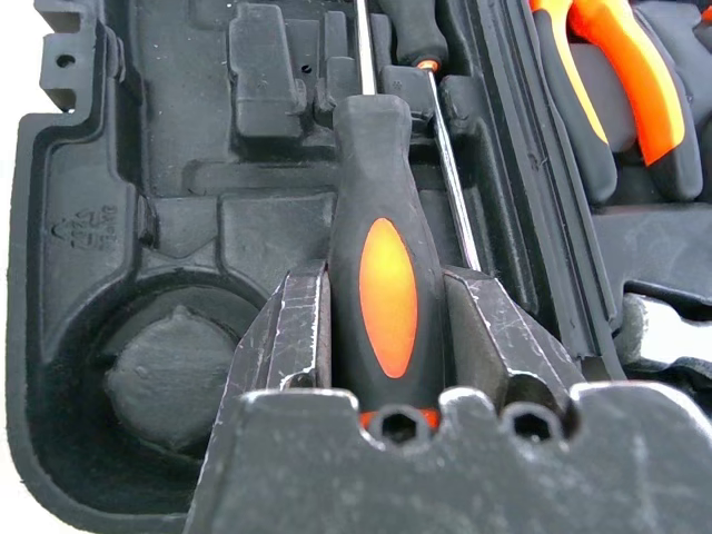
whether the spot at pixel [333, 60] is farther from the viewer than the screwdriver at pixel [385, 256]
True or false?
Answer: True.
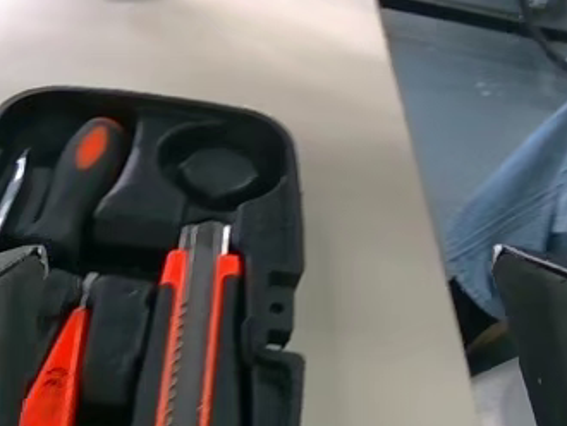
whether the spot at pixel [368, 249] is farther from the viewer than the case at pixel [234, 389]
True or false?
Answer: True.
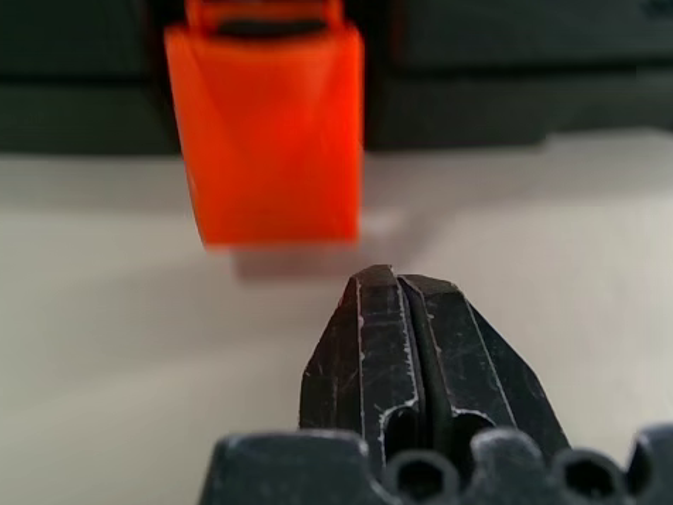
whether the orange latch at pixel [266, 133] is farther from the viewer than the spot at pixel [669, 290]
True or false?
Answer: False.
